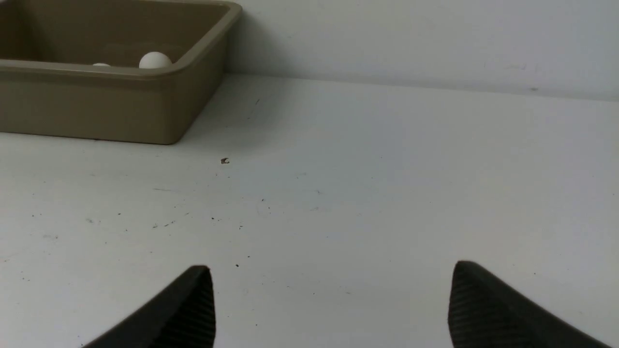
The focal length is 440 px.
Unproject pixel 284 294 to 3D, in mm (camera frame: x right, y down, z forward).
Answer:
(-23, 76, 299)

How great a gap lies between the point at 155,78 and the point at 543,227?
1.129 ft

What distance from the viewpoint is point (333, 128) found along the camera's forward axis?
48.1 cm

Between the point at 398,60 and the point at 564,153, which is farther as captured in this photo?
the point at 398,60

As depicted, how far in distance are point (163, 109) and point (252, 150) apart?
92 millimetres

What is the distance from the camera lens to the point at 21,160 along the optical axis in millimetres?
422

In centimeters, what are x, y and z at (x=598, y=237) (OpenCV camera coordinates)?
(22.2, 4.4, 35.0)

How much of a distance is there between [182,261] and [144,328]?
0.248 meters

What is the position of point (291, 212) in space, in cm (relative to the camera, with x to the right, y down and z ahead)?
(-2.3, 2.6, 36.6)

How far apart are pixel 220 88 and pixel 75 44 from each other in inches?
7.79

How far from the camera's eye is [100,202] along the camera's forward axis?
1.226 ft

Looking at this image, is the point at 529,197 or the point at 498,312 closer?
the point at 498,312

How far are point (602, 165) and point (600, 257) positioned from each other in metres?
0.142

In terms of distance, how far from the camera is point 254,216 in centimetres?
36.2

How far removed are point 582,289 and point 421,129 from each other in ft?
0.756

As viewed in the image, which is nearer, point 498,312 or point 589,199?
point 498,312

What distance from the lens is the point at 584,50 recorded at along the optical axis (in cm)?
53.3

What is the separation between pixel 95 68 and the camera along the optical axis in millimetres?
373

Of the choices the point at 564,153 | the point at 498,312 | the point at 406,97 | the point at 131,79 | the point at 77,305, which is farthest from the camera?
the point at 406,97

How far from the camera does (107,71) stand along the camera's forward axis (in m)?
0.368

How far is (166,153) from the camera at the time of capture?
1.433 ft

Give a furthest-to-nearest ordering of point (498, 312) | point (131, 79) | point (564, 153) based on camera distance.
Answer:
point (564, 153) > point (131, 79) > point (498, 312)

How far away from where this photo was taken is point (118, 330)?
83 mm
